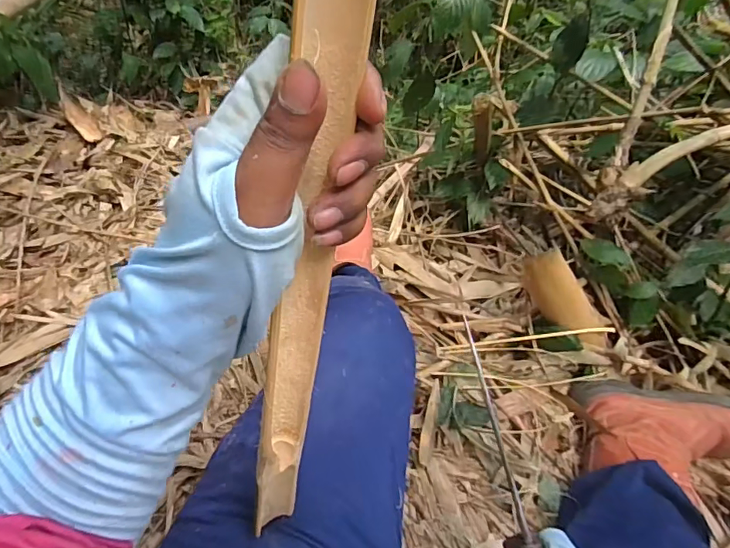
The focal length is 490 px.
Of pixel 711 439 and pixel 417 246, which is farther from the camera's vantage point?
pixel 417 246

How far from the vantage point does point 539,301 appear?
919 millimetres

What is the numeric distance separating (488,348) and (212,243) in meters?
0.857

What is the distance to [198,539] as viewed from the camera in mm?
437

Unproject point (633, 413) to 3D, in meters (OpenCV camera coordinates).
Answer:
(0.428, 0.218, 0.879)

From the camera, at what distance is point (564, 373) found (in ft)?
3.132

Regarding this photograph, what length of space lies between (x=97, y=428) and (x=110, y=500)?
52mm

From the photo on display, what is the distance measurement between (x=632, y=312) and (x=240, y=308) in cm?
100.8

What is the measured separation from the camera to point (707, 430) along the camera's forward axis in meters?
0.884

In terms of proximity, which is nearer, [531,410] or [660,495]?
[660,495]

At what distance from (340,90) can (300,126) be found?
3.5 centimetres

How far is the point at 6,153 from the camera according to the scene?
4.253 ft

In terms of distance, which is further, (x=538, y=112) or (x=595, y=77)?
(x=595, y=77)

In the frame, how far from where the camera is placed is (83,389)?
23.3 cm

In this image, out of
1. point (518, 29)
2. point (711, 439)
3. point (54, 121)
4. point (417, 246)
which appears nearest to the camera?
point (711, 439)

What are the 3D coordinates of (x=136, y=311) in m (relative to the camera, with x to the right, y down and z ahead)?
(-0.104, 0.017, 0.214)

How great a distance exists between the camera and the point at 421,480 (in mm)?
824

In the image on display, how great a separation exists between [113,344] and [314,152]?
0.431ft

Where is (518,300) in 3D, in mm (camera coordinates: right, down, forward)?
(325, 49, 1117)

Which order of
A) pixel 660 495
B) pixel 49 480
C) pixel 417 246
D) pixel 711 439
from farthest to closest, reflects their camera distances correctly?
pixel 417 246
pixel 711 439
pixel 660 495
pixel 49 480

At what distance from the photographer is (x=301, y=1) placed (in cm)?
16.0

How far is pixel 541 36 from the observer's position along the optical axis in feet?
4.204

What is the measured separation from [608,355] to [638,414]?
0.117 meters
